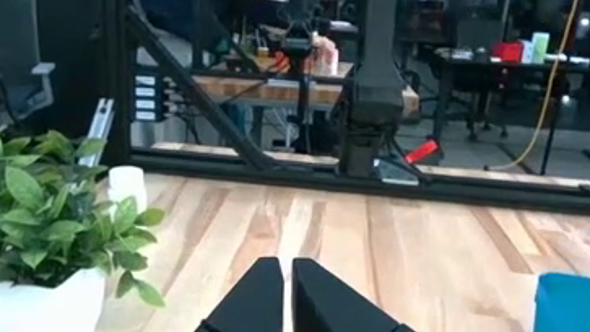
1. What distance separates the surface at 353,319 from the surface at 477,108?
A: 12.9 ft
B: 26.1 ft
A: 12.9 ft
2. Distance from camera: which is greater, the surface at 353,319 or the surface at 506,74?
A: the surface at 506,74
B: the surface at 353,319
A: the surface at 506,74
3. Which of the surface at 509,113 or the surface at 56,170 is the shorter distance from the camera?
A: the surface at 56,170
B: the surface at 509,113
A: the surface at 56,170
4. Of the surface at 529,329 and the surface at 477,108, which has the smaller depth?
A: the surface at 529,329
B: the surface at 477,108
A: the surface at 529,329
5. Check whether the distance from the camera to the surface at 457,61 exceeds 5.4 ft.
A: No
B: Yes
B: Yes
